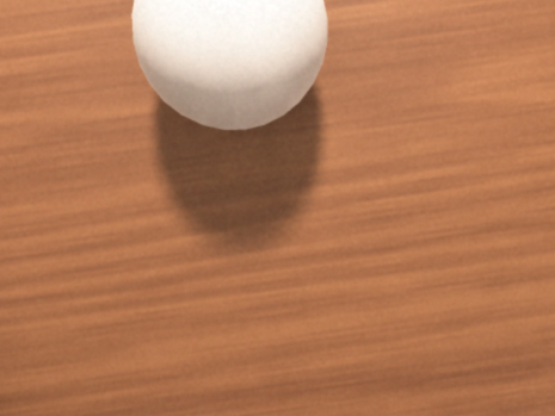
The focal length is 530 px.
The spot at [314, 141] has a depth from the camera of 17.5 centimetres.
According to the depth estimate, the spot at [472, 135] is 17.5 centimetres from the camera.
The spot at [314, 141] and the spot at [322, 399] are 9.0 centimetres apart.
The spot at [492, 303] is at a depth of 18.2 centimetres.
